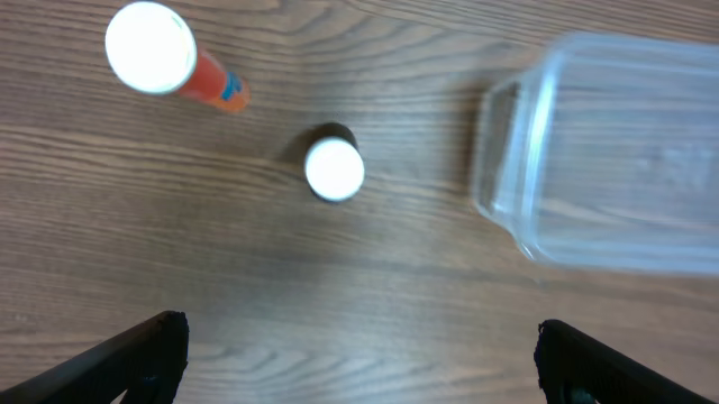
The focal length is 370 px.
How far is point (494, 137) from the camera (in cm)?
29.8
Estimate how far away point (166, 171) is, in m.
0.280
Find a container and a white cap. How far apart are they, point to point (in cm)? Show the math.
Container: pixel (595, 175), depth ~ 31.7 cm
White cap: pixel (151, 48), depth ~ 14.2 cm
Offset across the image ~ 29.1 cm
Depth offset = 31.7 - 14.2 = 17.5 cm
Total distance = sqrt(offset across the image**2 + depth offset**2) = sqrt(29.1**2 + 17.5**2) = 34.0 cm
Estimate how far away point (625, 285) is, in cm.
33.8
